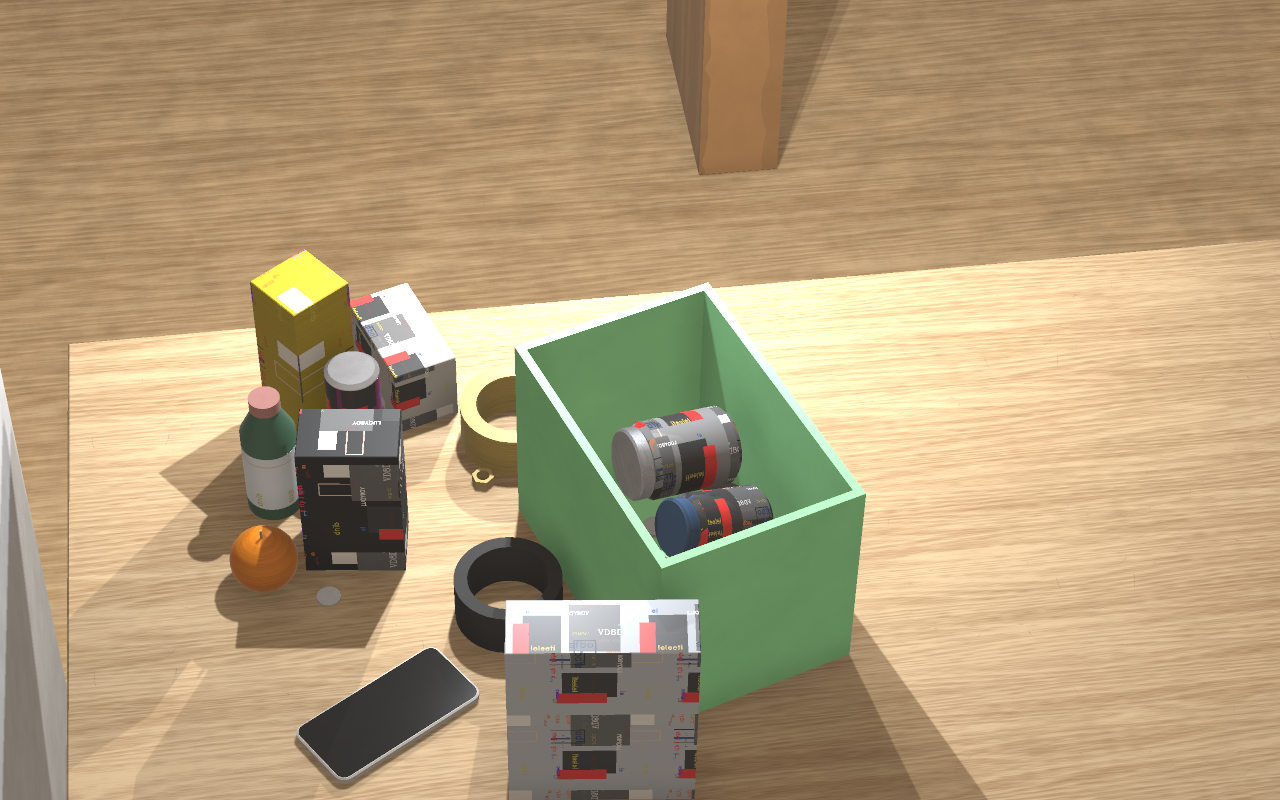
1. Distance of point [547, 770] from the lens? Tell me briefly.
Depth: 2.46 meters.
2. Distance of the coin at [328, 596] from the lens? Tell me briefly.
Depth: 2.65 meters.
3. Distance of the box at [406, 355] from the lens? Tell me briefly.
Depth: 2.77 meters.
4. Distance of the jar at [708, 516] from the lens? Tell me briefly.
Depth: 2.54 meters.
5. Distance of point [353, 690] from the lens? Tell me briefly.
Depth: 2.57 meters.
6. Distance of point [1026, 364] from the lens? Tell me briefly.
Depth: 2.88 meters.
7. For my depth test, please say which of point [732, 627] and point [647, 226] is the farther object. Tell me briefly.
Probably point [647, 226].
